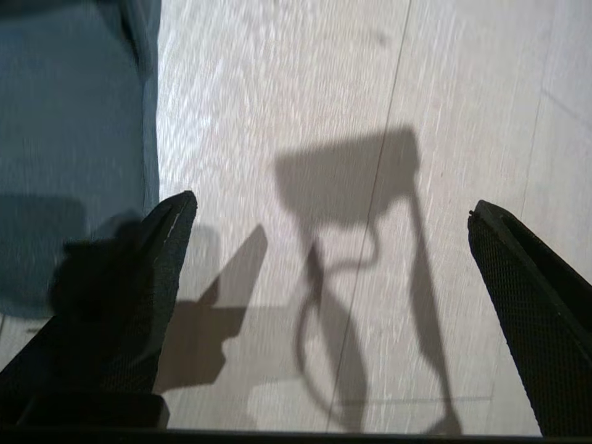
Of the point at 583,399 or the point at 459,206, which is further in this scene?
the point at 459,206

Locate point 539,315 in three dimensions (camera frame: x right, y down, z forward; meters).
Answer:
(0.054, 0.021, 0.087)

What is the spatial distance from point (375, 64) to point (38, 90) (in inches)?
8.38

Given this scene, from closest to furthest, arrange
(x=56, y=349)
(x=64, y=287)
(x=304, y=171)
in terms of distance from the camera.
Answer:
(x=56, y=349) < (x=64, y=287) < (x=304, y=171)

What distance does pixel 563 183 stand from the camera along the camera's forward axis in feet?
1.449

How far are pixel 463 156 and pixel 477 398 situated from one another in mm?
224

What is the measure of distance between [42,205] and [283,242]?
5.12 inches

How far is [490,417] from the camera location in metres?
0.378

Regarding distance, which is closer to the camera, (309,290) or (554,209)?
(309,290)

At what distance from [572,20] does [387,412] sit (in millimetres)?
466

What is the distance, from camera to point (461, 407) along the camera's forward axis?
35.4cm

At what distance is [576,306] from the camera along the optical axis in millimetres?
82

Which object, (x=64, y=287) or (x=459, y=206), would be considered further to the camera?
(x=459, y=206)

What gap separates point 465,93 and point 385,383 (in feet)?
0.822

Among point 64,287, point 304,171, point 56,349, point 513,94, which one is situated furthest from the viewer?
point 513,94

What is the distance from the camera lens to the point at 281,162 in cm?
24.8

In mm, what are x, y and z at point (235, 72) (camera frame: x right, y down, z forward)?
(-35, -86, 230)

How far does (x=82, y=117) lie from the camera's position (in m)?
0.178

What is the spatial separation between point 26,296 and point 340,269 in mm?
180

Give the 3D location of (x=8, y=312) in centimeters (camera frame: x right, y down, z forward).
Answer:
(-12.4, 3.9, 17.1)

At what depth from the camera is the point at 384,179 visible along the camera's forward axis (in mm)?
296

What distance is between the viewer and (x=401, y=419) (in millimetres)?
313

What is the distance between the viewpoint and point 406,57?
0.998ft
